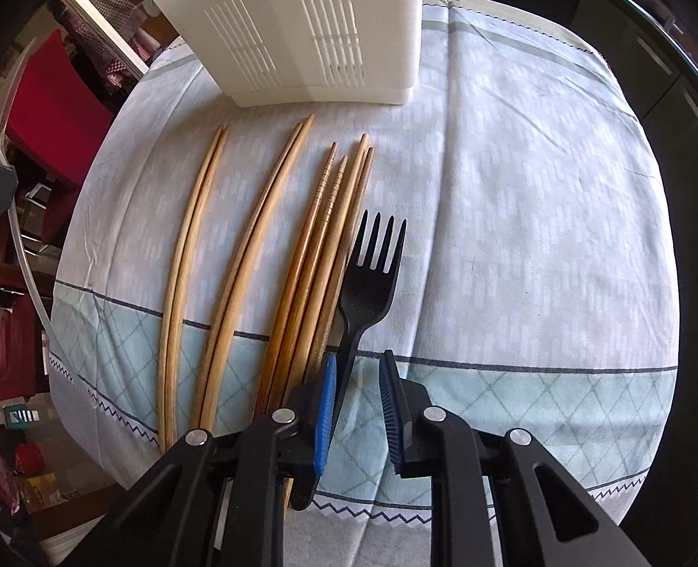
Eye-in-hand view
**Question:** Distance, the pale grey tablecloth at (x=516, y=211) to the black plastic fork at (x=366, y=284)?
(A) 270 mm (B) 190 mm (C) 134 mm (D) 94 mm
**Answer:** D

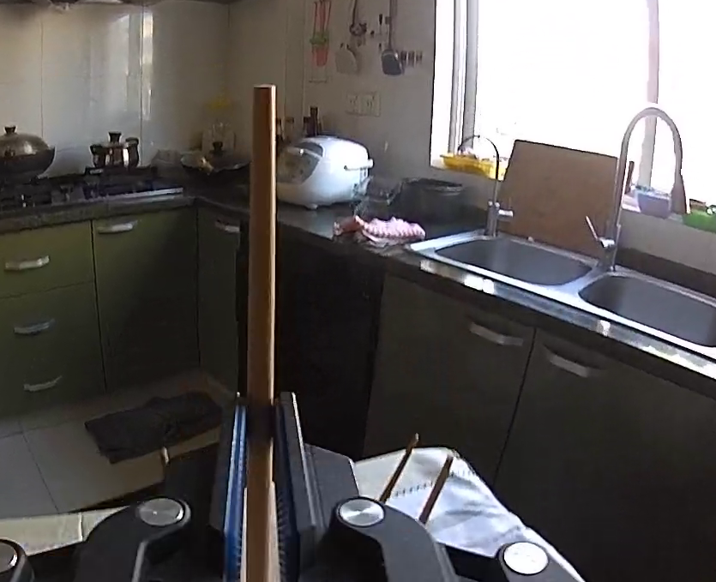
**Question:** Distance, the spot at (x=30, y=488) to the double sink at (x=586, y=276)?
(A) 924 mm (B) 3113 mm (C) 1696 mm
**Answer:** C

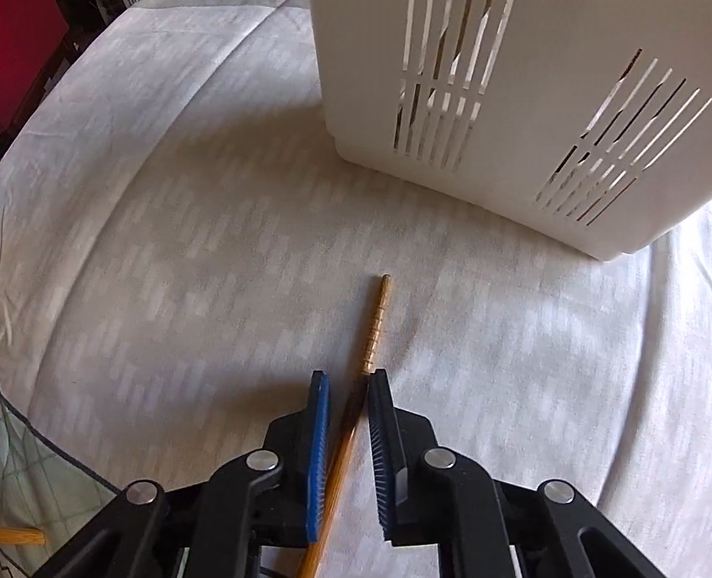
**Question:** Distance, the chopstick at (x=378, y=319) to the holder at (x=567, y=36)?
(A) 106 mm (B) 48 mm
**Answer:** A

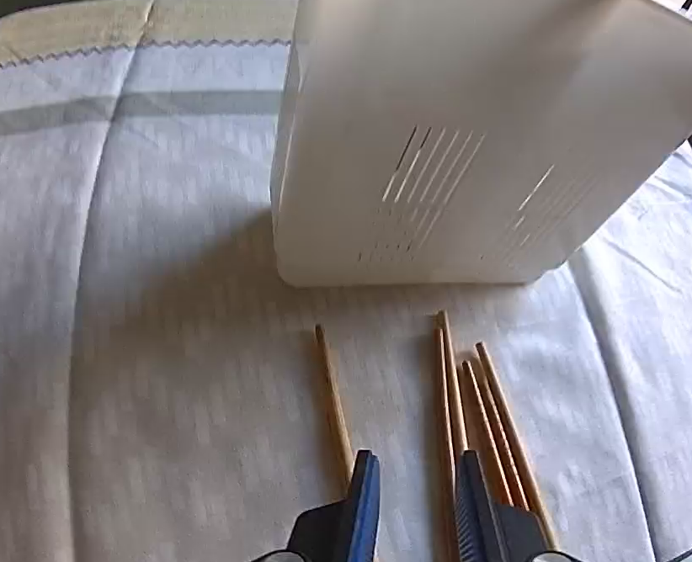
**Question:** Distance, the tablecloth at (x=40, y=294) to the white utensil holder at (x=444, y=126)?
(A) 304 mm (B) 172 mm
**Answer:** B

